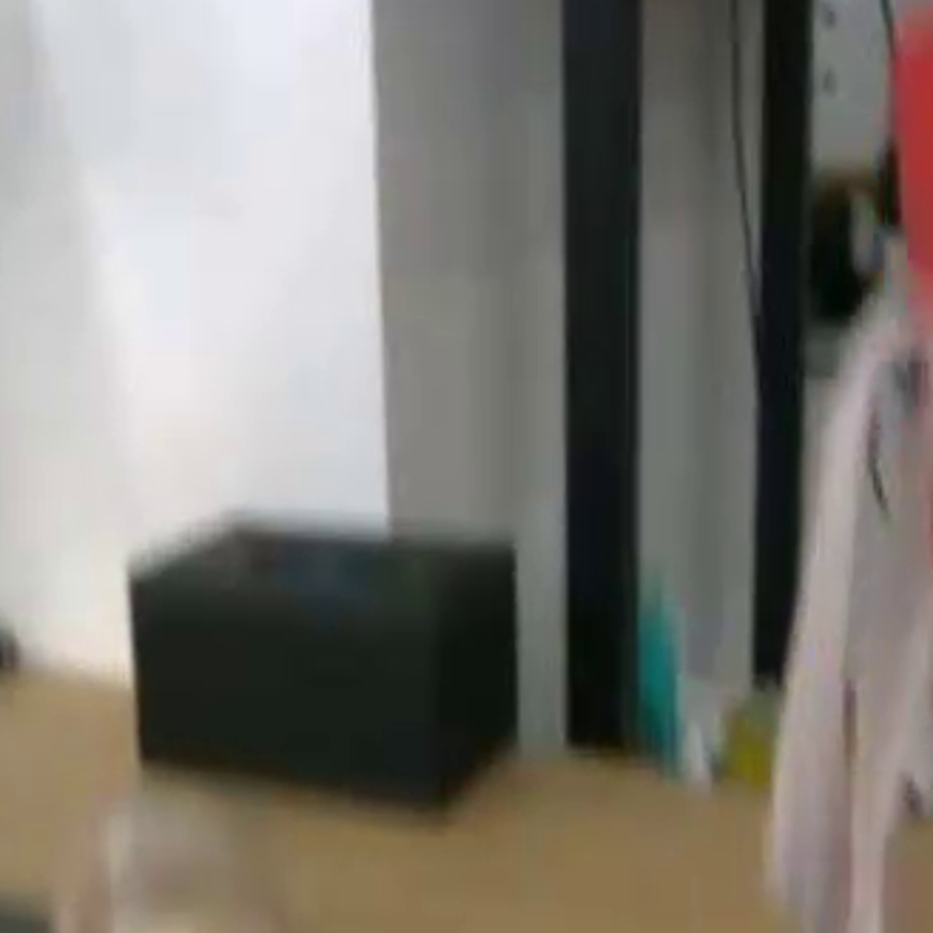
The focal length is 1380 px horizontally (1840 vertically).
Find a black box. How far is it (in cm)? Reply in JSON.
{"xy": [325, 661], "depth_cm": 77.8}
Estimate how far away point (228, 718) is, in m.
0.82
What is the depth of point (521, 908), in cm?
67.0
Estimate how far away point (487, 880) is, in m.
0.70
